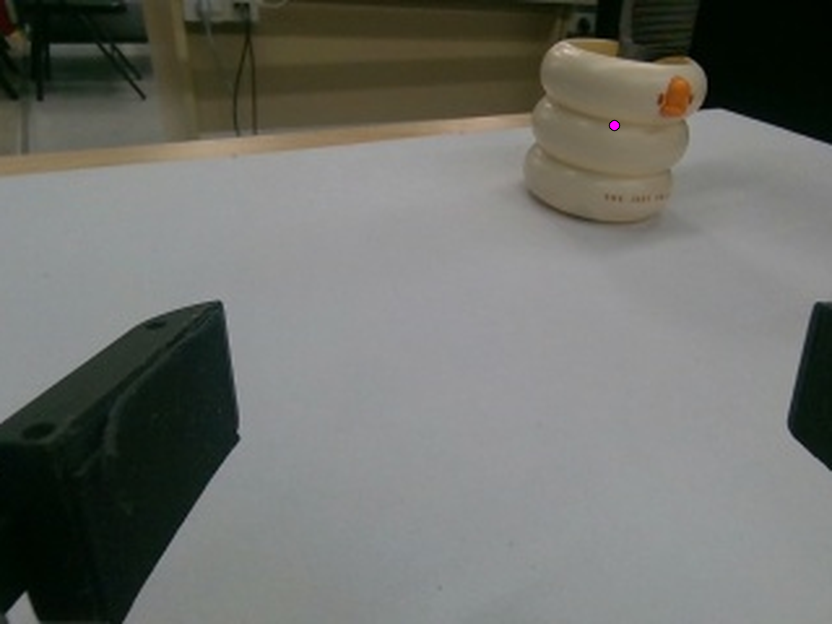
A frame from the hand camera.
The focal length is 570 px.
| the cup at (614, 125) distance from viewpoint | 13 in |
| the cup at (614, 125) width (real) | 4 in |
